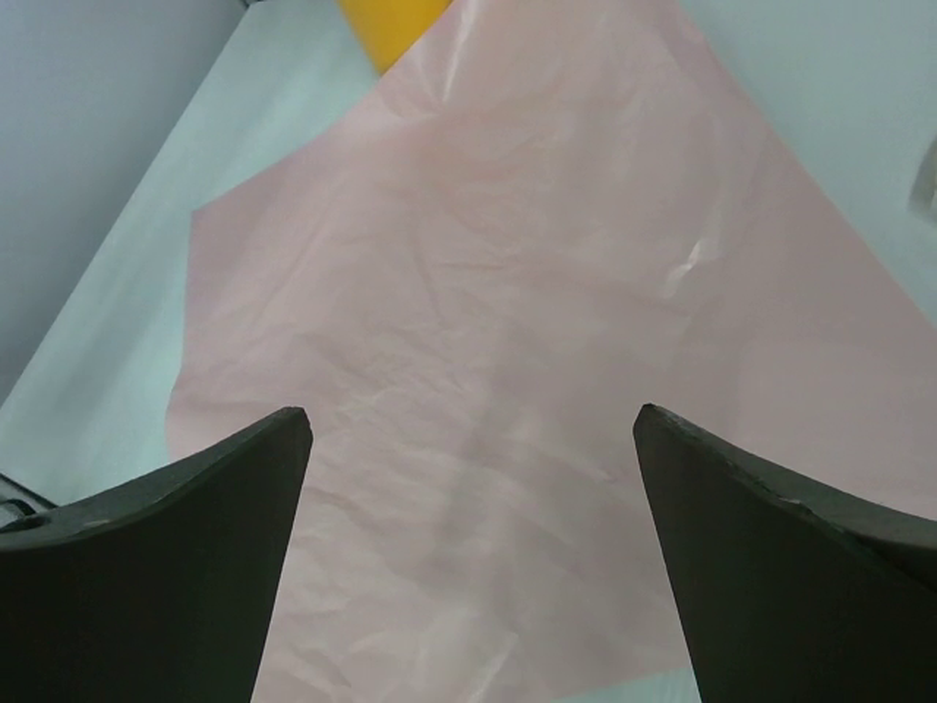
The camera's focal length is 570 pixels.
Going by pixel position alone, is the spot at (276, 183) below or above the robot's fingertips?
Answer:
above
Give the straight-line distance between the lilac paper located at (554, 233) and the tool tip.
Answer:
31.2 cm
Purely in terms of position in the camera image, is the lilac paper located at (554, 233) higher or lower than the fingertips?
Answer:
higher
